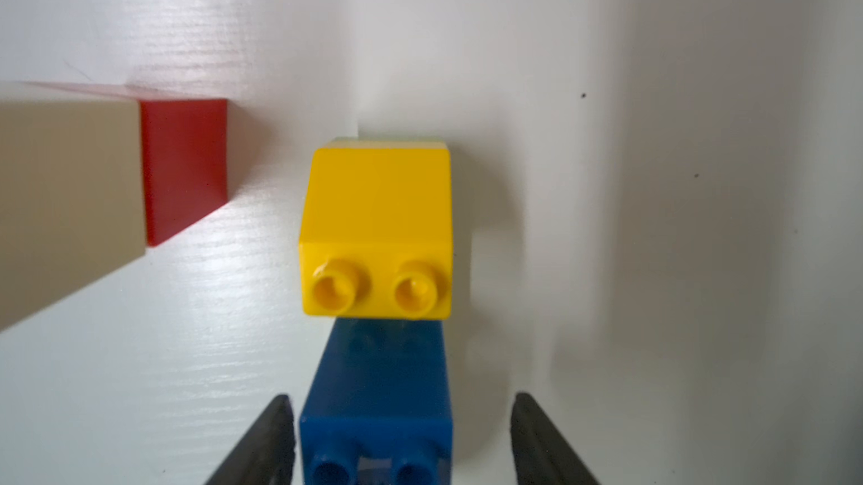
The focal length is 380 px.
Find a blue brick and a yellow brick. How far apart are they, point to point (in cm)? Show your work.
Blue brick: at (377, 425), depth ≈ 7.1 cm
Yellow brick: at (377, 230), depth ≈ 7.9 cm
Gap in the image plane ≈ 3.4 cm
Depth gap = 7.9 - 7.1 = 0.8 cm
Distance = sqrt(gap in the image plane^2 + depth gap^2) = sqrt(3.4^2 + 0.8^2) = 3.5 cm
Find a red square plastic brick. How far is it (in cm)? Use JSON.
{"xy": [184, 127], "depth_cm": 9.2}
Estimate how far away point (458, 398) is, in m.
0.143
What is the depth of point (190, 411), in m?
0.142
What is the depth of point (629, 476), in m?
0.155
